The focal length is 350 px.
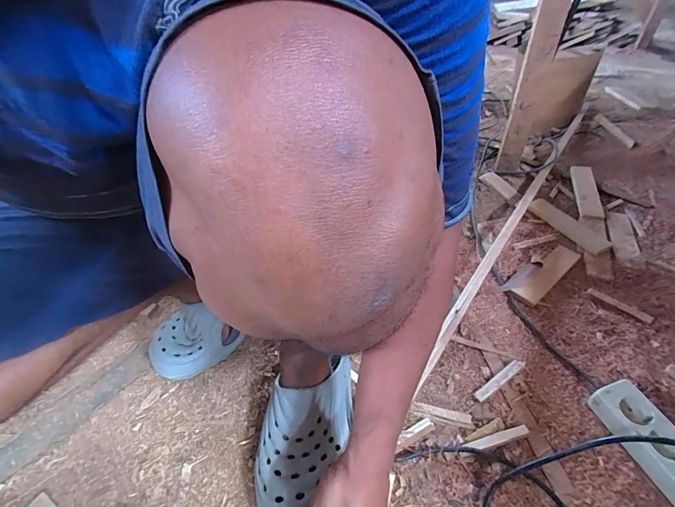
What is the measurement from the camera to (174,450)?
0.499 metres

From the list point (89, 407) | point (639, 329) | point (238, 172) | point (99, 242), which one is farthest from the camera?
point (639, 329)

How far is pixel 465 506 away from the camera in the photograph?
1.448ft

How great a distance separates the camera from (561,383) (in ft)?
1.845

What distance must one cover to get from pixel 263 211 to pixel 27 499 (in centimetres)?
60.4

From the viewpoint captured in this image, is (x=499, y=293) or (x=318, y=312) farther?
(x=499, y=293)

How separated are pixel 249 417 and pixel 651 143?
1476 mm

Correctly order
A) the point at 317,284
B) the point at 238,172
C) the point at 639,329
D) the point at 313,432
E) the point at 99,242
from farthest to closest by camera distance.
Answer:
the point at 639,329 > the point at 313,432 > the point at 99,242 > the point at 317,284 > the point at 238,172

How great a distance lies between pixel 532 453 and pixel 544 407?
0.074m

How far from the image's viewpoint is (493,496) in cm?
45.0

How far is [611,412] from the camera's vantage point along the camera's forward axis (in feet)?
1.611

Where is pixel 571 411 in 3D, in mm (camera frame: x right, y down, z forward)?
(350, 237, 528)

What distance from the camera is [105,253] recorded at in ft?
1.265

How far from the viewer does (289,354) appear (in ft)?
1.591

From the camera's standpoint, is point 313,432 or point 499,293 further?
point 499,293

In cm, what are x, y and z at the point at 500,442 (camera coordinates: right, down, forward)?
(22.9, 26.5, 49.5)

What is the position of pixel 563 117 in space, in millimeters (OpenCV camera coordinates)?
(842, -505, 1312)

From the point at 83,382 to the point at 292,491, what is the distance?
1.363 feet

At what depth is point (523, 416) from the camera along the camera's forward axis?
0.527 meters

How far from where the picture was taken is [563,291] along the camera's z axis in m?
0.709

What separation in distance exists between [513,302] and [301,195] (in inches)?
27.08

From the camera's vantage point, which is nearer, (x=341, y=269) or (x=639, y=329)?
(x=341, y=269)

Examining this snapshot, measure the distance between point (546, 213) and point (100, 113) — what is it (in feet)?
3.148
